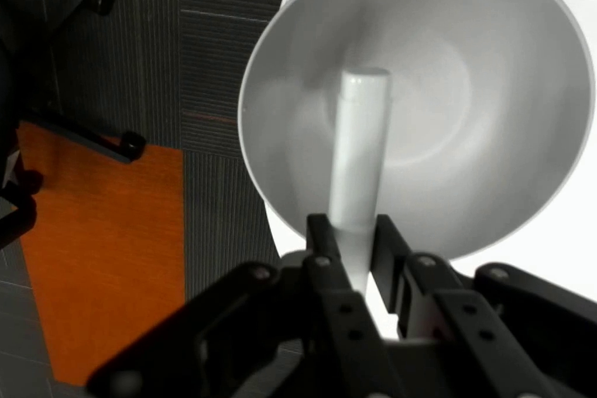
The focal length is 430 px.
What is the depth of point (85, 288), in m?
1.474
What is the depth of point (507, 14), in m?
0.211
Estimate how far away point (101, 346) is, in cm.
161.4
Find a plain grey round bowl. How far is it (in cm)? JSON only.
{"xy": [506, 177], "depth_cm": 24.5}
